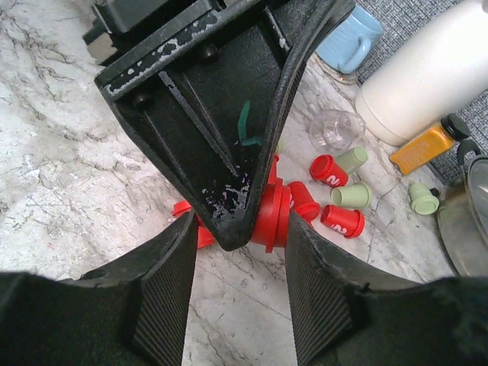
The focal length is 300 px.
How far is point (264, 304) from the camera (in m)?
0.283
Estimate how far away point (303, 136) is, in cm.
43.1
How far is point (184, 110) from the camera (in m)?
0.108
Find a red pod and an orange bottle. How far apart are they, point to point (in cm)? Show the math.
Red pod: at (324, 169), depth ≈ 37.3 cm
Orange bottle: at (436, 140), depth ≈ 43.6 cm
Offset in the image plane ≈ 18.8 cm
Depth offset = 43.6 - 37.3 = 6.3 cm
Straight-line distance = √(offset in the image plane² + depth offset²) = √(18.8² + 6.3²) = 19.8 cm
